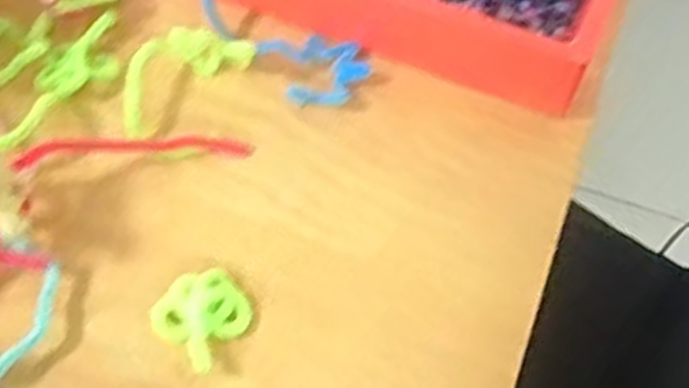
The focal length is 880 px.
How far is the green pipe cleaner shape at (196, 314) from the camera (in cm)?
42.6
